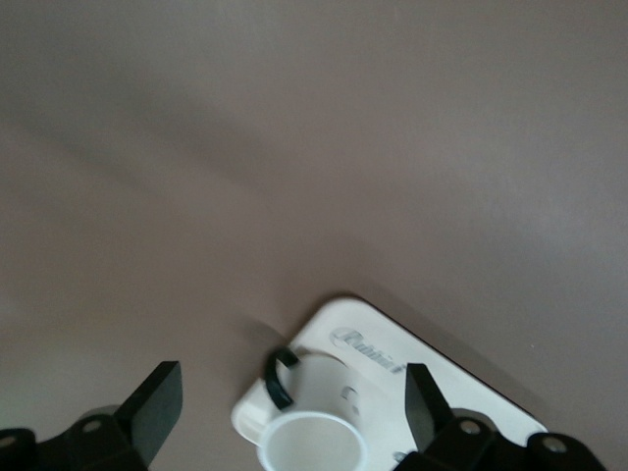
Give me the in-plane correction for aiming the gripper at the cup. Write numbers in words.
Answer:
one centimetre right, sixteen centimetres down
